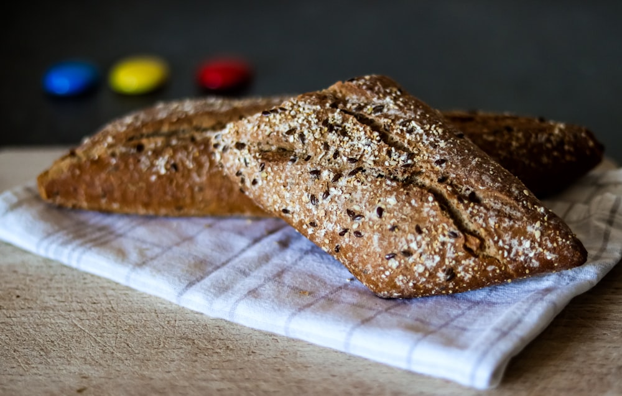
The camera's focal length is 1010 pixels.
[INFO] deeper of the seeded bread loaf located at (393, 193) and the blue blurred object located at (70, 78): the blue blurred object
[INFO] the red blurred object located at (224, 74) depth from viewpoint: 0.561 m
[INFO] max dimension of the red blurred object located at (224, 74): 0.030 m
